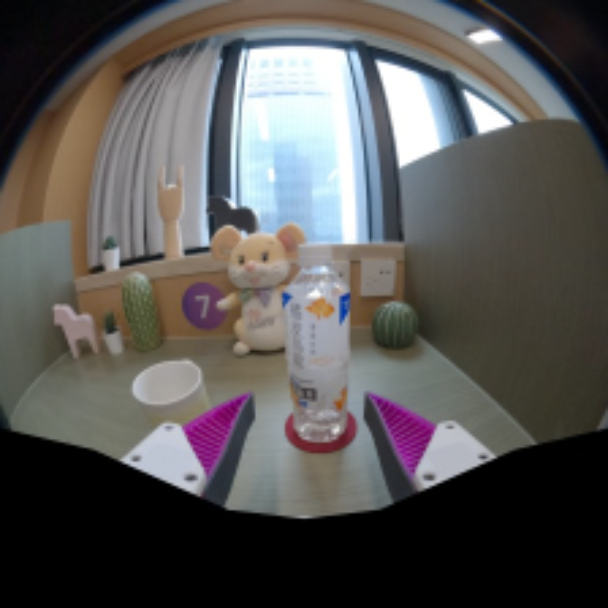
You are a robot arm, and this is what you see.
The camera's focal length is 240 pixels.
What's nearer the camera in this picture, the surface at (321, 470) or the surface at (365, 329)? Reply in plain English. Pretty sure it's the surface at (321, 470).
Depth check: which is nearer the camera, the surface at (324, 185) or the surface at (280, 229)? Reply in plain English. The surface at (280, 229) is nearer the lens.
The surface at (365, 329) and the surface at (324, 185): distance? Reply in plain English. Roughly 83.9 centimeters.
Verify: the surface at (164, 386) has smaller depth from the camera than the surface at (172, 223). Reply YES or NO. YES
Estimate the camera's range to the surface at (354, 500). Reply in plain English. 15.3 centimeters from the camera.
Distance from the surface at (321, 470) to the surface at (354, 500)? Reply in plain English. About 5.1 centimeters, straight-line.
